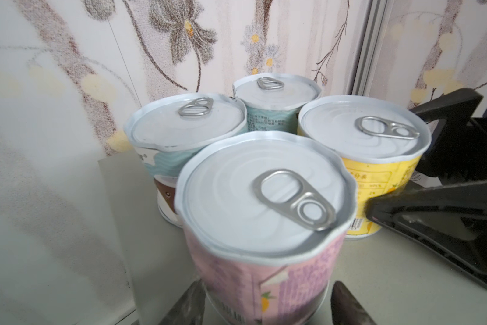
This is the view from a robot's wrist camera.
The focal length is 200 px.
To line up on the pink can @ (266, 198), the camera view shows the gripper should go up.
